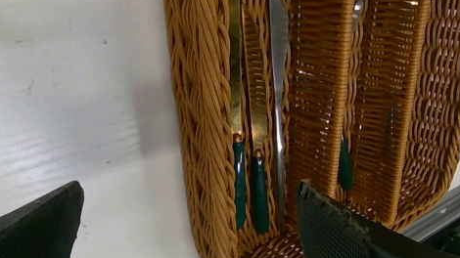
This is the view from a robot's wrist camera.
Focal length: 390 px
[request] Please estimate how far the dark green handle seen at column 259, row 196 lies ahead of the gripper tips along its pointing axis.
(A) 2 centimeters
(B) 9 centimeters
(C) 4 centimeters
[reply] (B) 9 centimeters
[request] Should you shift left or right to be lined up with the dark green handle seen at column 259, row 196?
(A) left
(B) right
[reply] (B) right
